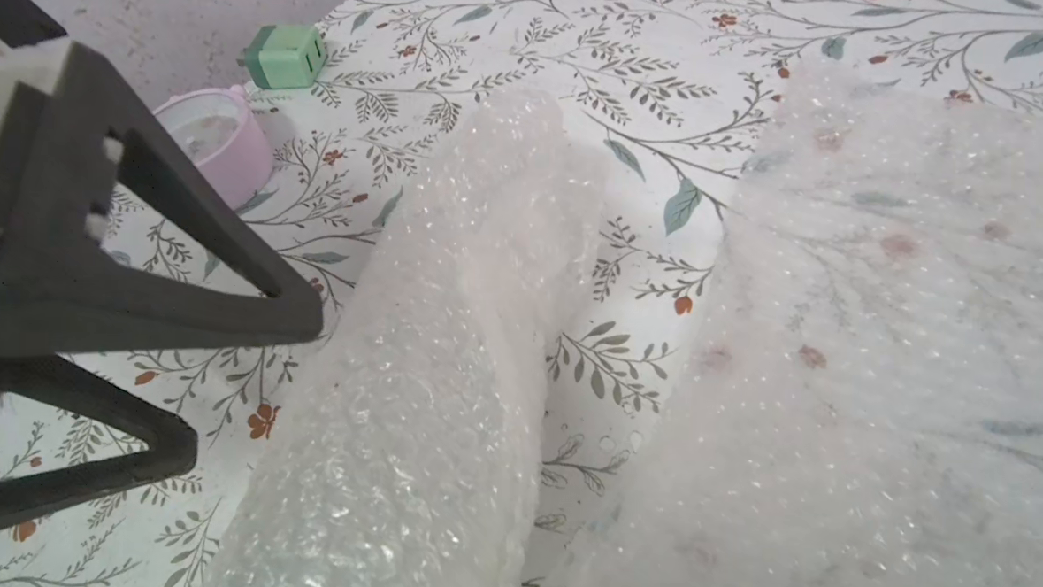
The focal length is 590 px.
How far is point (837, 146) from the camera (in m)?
0.317
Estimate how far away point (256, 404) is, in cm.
29.1
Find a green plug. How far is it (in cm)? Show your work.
Location: (284, 57)
Endpoints: (243, 57), (326, 57)
Apparent size = 326 - 243 = 83 px
Actual size ≈ 5.9 cm
Depth = focal length × actual size / apparent size = 590 × 5.9 / 83 = 41.9 cm
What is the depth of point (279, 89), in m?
0.446
